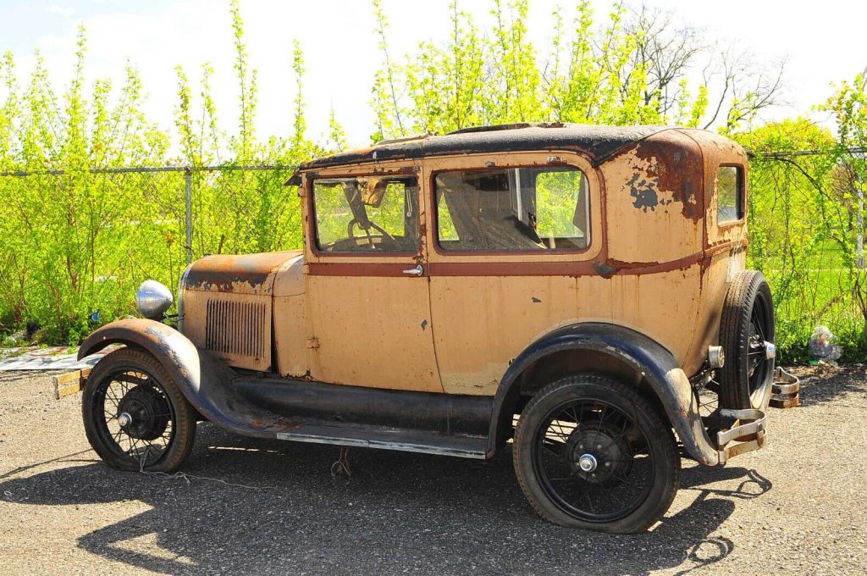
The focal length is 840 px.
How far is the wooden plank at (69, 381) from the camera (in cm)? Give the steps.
Endpoints: (53, 383), (90, 371)
Physical span: about 25.1 cm
Span in the image = sqrt((90 - 53)^2 + (383 - 371)^2) = 39 px
Distance = focal length * physical span / span in the image = 840 * 25.1 / 39 = 540.6 cm
